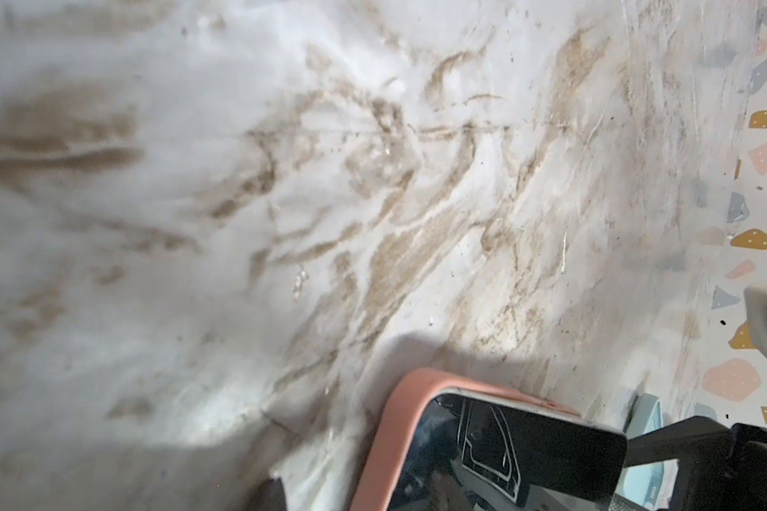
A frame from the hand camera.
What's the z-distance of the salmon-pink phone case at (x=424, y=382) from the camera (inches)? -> Around 4.7 in
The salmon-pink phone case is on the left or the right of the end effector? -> Right
